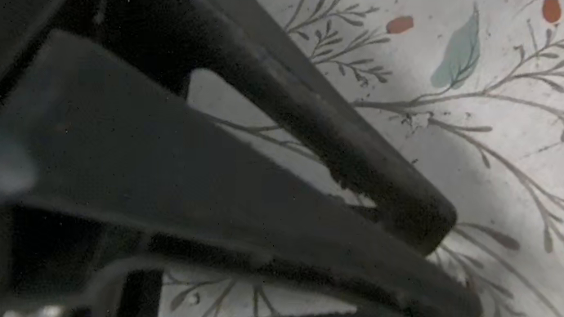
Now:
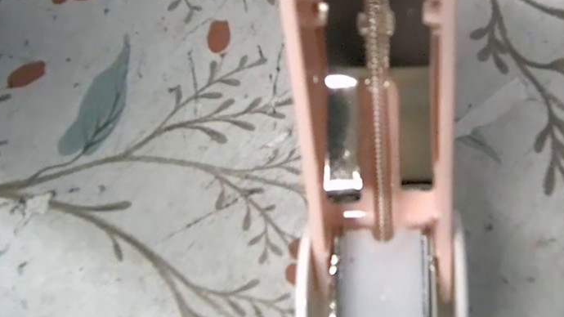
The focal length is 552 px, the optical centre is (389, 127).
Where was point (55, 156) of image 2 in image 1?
[429, 87]
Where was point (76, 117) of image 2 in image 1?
[442, 60]
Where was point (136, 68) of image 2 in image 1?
[485, 28]
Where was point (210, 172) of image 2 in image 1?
[554, 113]
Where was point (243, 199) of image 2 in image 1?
out of view
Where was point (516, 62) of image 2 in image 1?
out of view
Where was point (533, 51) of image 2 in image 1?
out of view
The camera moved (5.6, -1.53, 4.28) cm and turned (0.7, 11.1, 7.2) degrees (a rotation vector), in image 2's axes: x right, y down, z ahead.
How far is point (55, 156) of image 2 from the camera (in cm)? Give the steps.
Match in image 1: (429, 87)
Lens distortion: small
With the camera's turn undone = (429, 87) rotated by (-0.7, -11.1, -7.2) degrees = (317, 96)
Shift in x = 317 - 55 = 262 px
Pixels from centre = 317 - 389 = -72 px
Depth = (focal length * move right - pixels from centre * move ahead) / shift = (552 * 5.6 - (-72) * 4.28) / 262 = (3091.2 - (-308.16)) / 262 = 3399.36 / 262 = 13.0 cm
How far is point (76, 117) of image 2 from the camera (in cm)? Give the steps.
Match in image 1: (442, 60)
Lens distortion: small
With the camera's turn undone = (442, 60) rotated by (-0.7, -11.1, -7.2) degrees = (327, 67)
Shift in x = 327 - 76 = 251 px
Pixels from centre = 327 - 389 = -62 px
Depth = (focal length * move right - pixels from centre * move ahead) / shift = (552 * 5.6 - (-62) * 4.28) / 251 = (3091.2 - (-265.36)) / 251 = 3356.56 / 251 = 13.4 cm
